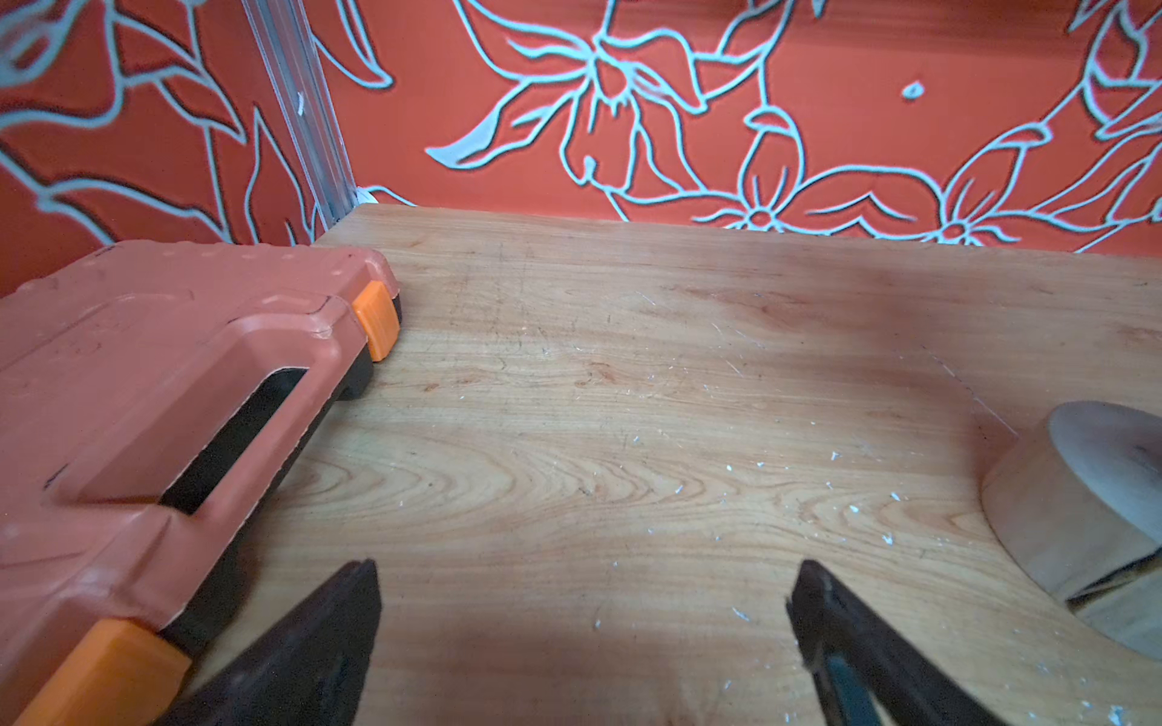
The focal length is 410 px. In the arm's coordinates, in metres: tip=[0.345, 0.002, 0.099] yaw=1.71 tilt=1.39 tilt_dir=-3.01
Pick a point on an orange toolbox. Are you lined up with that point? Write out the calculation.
Orange toolbox: pixel (179, 356)
Where the gripper would land if it went straight down: (579, 702)
Error right in the picture: about -0.191 m
Error up in the picture: about 0.105 m
Picture right, in the arm's axes = (cos(yaw), sin(yaw)) = (cos(1.71), sin(1.71)) = (-0.139, 0.990)
Picture up, in the arm's axes = (-sin(yaw), cos(yaw)) = (-0.990, -0.139)
Move = error right * picture right + error up * picture up = -0.191 * (-0.139, 0.990) + 0.105 * (-0.990, -0.139) = (-0.077, -0.204) m
Goal = tip + move = (0.345, 0.002) + (-0.077, -0.204) = (0.268, -0.202) m
Length of the move = sqrt((-0.077)^2 + (-0.204)^2) = 0.218 m
Lined up (within 0.02 m)? 0.218 >= 0.02, so no
